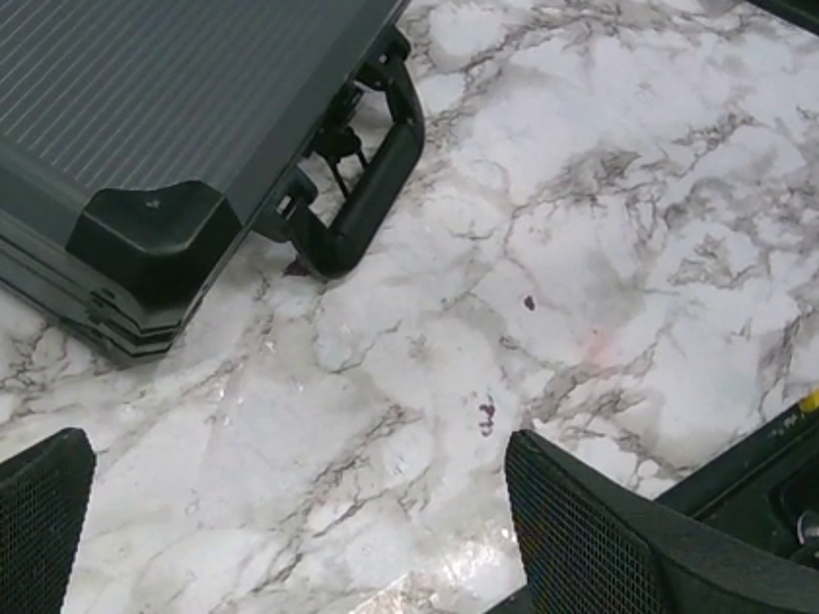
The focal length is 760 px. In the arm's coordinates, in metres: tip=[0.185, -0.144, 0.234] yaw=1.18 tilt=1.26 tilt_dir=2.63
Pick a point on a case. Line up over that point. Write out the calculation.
Case: pixel (80, 74)
Going straight down, the gripper lands at: (146, 557)
Error right in the picture ≈ -0.054 m
Error up in the picture ≈ 0.169 m
Picture right, in the arm's axes = (cos(yaw), sin(yaw)) = (cos(1.18), sin(1.18)) = (0.381, 0.925)
Picture up, in the arm's axes = (-sin(yaw), cos(yaw)) = (-0.925, 0.381)
Move = error right × picture right + error up × picture up = -0.054 × (0.381, 0.925) + 0.169 × (-0.925, 0.381) = (-0.177, 0.014) m
Goal = tip + move = (0.185, -0.144) + (-0.177, 0.014) = (0.008, -0.130) m
Distance to move = √((-0.177)² + 0.014²) = 0.178 m
Lined up to begin with (within 0.02 m)? 0.178 ≥ 0.02, so no
